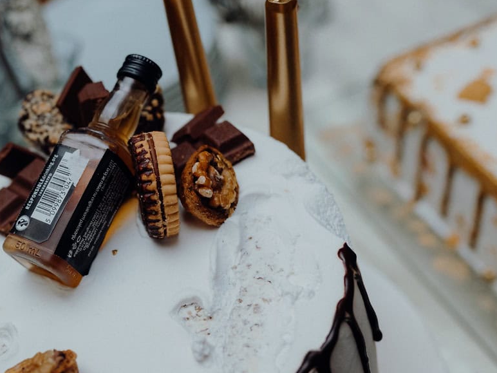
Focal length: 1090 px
### Please work out how wide the small liquor bottle is. No need to be exact.
4 cm

### How long is the striped cookie @ column 156, row 183 physically? No need to be exact.
5 cm

### For this image, determine the depth of the small liquor bottle. No need to be exact.
47 cm

